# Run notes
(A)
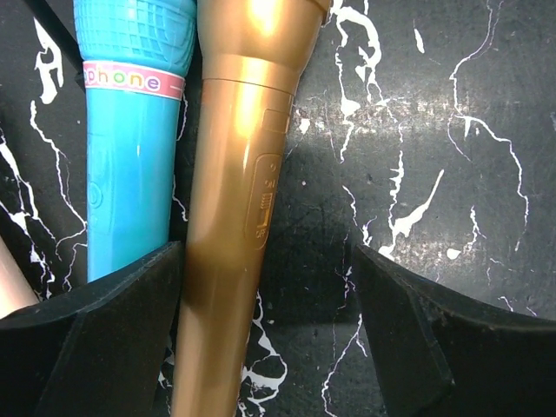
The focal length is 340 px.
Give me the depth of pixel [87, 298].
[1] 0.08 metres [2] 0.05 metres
1
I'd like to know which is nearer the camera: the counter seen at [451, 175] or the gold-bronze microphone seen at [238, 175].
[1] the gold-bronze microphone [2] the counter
1
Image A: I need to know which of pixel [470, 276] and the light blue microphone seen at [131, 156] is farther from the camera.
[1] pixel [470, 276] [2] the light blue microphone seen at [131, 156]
1
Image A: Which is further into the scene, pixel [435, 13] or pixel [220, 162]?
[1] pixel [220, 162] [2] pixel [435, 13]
2
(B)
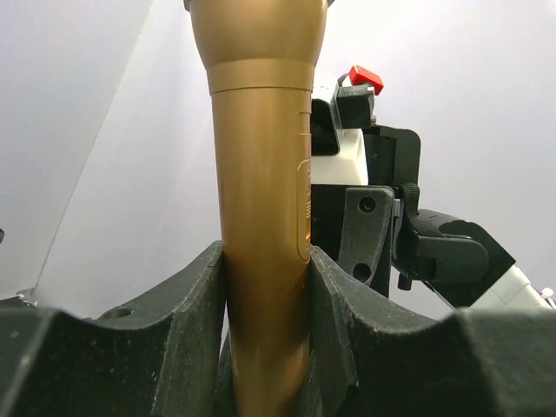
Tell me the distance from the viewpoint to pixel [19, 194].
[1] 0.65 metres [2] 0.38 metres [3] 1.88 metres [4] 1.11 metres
1
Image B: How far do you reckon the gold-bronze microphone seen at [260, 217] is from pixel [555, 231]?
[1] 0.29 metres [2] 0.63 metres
2
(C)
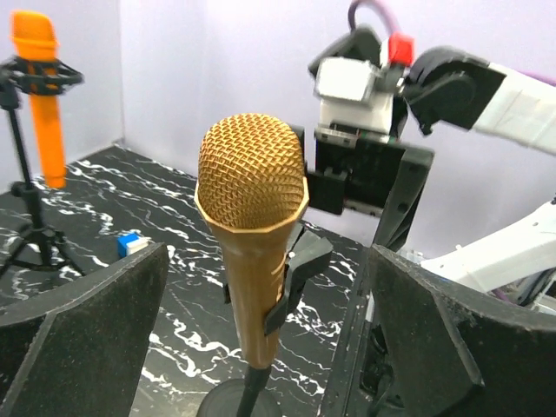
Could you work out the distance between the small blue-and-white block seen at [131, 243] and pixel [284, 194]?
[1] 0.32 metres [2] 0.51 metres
2
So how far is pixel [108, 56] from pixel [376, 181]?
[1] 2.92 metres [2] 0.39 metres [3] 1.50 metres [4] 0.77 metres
4
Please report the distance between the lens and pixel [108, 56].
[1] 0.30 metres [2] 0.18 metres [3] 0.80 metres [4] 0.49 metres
3
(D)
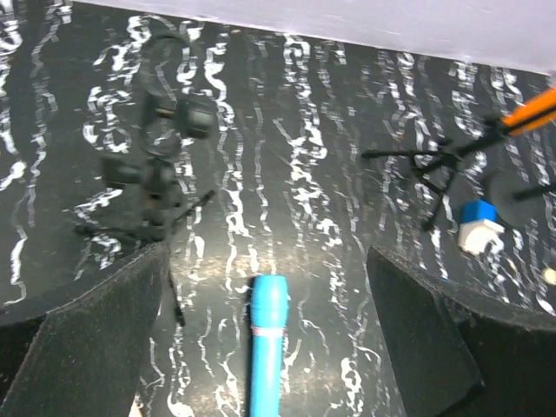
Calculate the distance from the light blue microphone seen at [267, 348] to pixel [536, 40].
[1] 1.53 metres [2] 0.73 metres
2
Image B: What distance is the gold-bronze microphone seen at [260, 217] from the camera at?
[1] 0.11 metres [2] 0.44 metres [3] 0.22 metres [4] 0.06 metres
1
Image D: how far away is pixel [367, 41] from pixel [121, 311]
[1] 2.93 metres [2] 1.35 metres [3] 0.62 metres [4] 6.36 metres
3
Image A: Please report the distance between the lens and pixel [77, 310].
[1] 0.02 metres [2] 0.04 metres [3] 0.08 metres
3
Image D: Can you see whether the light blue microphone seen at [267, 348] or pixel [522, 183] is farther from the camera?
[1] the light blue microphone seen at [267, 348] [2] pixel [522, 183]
2
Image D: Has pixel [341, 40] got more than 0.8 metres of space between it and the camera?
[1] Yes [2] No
2
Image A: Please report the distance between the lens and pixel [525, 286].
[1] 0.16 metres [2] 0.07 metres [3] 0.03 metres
1
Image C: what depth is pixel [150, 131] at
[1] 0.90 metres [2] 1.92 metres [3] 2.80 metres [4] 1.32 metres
1
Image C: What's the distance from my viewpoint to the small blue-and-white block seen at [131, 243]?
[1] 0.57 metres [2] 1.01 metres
1
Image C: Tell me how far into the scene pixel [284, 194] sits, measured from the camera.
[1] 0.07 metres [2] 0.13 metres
2
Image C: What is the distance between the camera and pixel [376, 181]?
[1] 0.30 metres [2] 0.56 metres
1
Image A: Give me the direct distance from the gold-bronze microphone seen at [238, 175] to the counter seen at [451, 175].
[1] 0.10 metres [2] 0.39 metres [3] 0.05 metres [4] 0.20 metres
1
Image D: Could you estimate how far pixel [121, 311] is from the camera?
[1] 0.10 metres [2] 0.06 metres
1
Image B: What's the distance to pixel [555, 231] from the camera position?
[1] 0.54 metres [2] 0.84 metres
1
